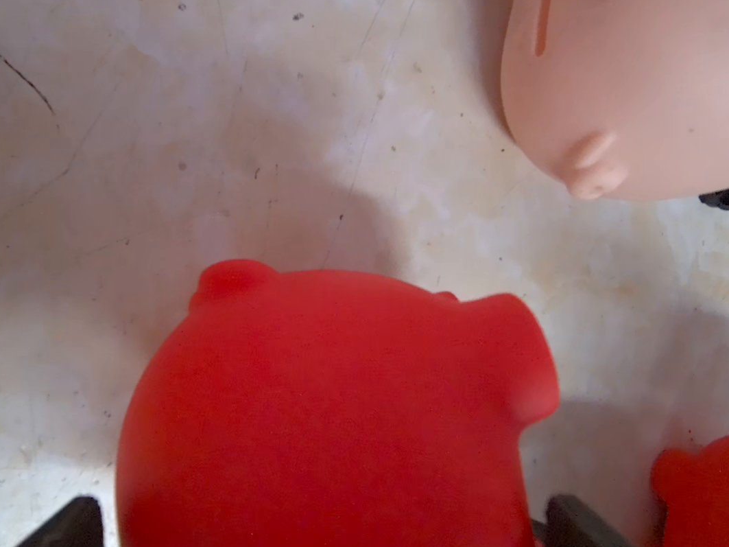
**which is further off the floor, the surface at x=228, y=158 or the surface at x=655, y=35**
the surface at x=655, y=35

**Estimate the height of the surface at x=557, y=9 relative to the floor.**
approximately 0.05m

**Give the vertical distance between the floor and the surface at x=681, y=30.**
approximately 0.08m

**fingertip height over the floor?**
approximately 0.08m

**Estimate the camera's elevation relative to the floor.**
approximately 0.16m

